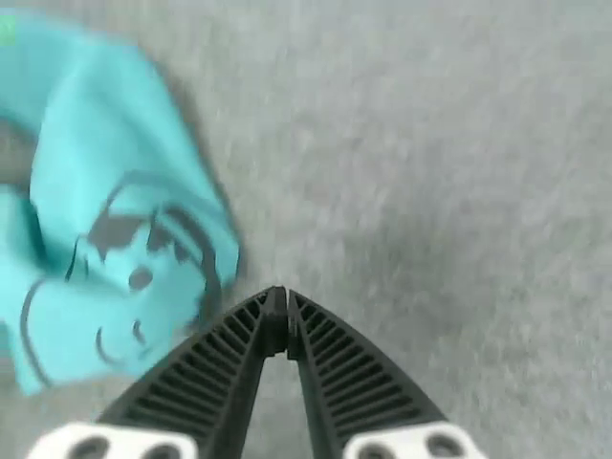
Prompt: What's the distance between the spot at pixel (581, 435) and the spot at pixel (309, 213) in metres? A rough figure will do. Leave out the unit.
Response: 0.21

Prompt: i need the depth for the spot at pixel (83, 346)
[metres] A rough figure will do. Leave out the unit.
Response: 0.19

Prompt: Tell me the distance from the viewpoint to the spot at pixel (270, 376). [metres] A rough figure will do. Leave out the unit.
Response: 0.24

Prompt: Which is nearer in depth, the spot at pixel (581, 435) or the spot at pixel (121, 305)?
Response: spot at pixel (121, 305)

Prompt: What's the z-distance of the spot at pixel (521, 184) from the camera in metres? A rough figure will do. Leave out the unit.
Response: 0.30

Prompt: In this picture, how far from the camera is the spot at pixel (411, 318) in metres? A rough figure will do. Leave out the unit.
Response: 0.26

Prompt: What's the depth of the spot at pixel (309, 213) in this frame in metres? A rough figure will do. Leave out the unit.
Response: 0.27

